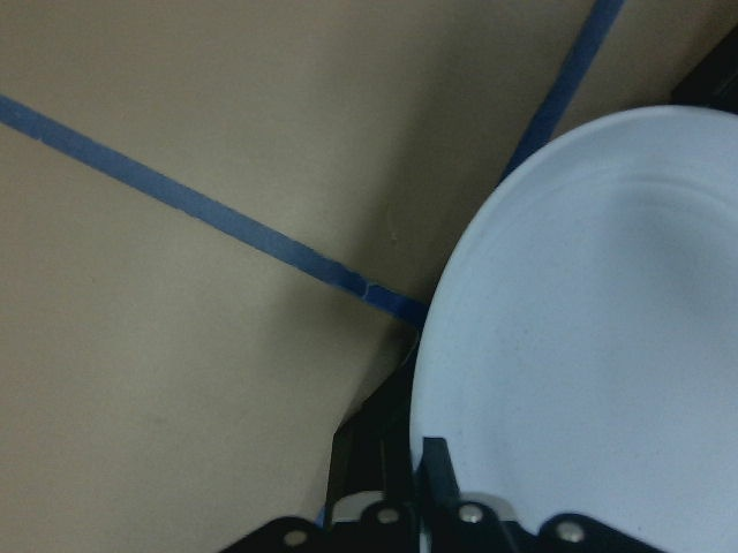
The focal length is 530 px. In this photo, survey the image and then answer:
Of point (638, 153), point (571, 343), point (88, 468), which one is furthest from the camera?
point (88, 468)

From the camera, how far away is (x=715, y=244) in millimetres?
200

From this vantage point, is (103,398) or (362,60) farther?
(103,398)

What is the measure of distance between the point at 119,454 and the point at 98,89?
0.477 ft

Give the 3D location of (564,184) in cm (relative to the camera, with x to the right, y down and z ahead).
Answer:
(6.4, -3.1, 17.7)

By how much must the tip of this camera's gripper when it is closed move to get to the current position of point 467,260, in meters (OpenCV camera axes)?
(0.018, -0.063, 0.010)

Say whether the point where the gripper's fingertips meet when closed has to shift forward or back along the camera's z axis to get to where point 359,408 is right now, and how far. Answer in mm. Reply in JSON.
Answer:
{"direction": "forward", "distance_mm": 62}

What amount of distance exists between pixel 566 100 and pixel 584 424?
12.2cm

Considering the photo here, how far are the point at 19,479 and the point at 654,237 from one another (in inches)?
10.72

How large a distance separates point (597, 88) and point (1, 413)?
10.59 inches

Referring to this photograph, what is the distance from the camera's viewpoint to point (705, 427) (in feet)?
0.68

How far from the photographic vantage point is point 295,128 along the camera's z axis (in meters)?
0.20

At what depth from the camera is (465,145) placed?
204 millimetres

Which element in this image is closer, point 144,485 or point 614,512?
point 614,512

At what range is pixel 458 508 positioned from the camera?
0.375 feet

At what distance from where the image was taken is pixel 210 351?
216 millimetres

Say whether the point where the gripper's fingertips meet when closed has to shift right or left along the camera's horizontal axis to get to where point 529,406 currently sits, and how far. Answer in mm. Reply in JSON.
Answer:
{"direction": "right", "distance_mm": 45}

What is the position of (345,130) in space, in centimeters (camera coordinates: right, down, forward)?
(-1.0, -5.6, 20.1)

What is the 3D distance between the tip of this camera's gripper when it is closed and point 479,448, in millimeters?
35

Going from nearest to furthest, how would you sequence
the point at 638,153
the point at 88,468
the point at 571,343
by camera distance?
1. the point at 638,153
2. the point at 571,343
3. the point at 88,468

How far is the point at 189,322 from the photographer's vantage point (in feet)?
0.70

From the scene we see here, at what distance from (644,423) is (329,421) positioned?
12.4cm

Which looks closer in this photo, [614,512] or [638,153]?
[638,153]

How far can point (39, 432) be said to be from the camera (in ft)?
0.72

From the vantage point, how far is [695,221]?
19.7cm

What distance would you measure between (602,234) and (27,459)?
0.25 meters

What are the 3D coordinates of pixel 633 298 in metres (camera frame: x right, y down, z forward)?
(0.098, 0.008, 0.201)
